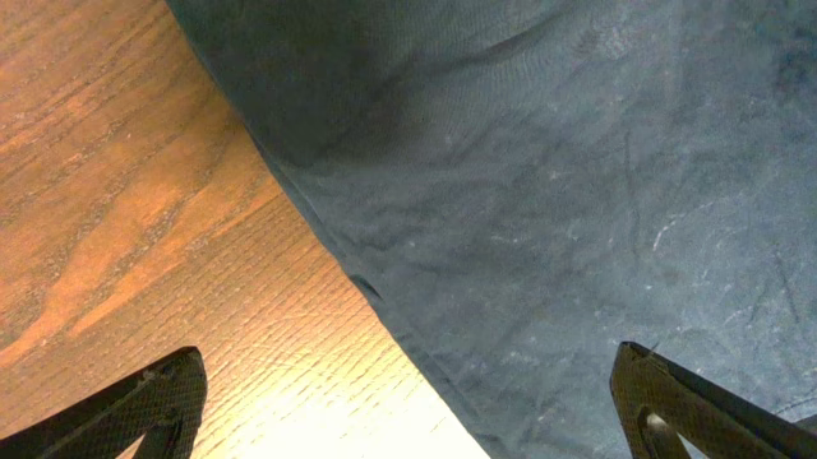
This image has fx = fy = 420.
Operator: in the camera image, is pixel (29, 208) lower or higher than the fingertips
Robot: Pixel (29, 208) is higher in the camera image.
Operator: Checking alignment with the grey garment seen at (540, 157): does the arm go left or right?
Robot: Right, that's it.
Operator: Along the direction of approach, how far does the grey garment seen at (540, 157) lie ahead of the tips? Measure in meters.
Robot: Around 0.135 meters to go.
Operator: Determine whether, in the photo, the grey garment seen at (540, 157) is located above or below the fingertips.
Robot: The grey garment seen at (540, 157) appears above the fingertips in the photo.
